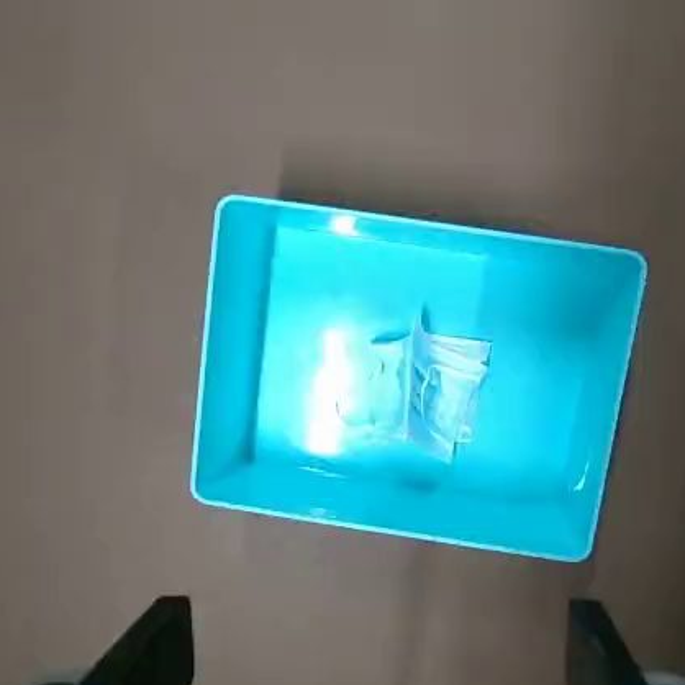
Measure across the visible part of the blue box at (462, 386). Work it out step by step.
True size ≈ 32.2 cm
Opposite edges: (201, 348), (620, 409)
Size in pixels = √((620 − 201)² + (409 − 348)²) = 423 px
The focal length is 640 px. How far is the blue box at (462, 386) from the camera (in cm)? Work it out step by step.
Depth = focal length × true size / size in pixels = 640 × 32.2 / 423 = 48.7 cm
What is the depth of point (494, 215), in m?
0.559
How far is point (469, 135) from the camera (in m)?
0.549
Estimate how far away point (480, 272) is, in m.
0.567
